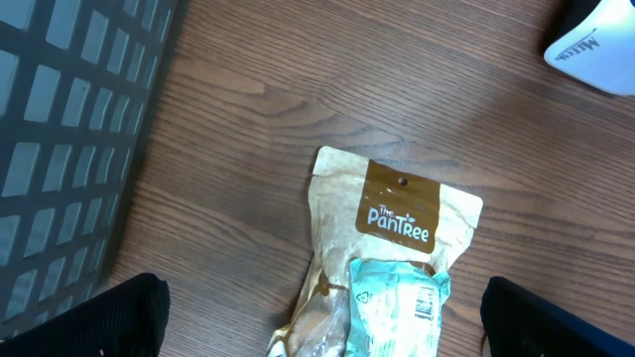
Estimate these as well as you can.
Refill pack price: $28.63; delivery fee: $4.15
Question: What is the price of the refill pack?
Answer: $28.63

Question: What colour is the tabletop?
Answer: Brown

Question: which one closer to camera, the spot at pixel (272, 287) or the spot at pixel (22, 247)? Reply in plain English.
Answer: The spot at pixel (22, 247) is closer.

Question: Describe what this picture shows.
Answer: A clear plastic pouch with a brown label and something teal on it lies on a brown wood-grain surface, with a grey slotted basket on the left, a partly visible white object at the top right, and dark gripper fingers at the bottom corners.

Question: Does the gap between the lens and the spot located at (386, 247) exceed 0.1 m?
Answer: yes

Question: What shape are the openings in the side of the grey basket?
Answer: Roughly rectangular

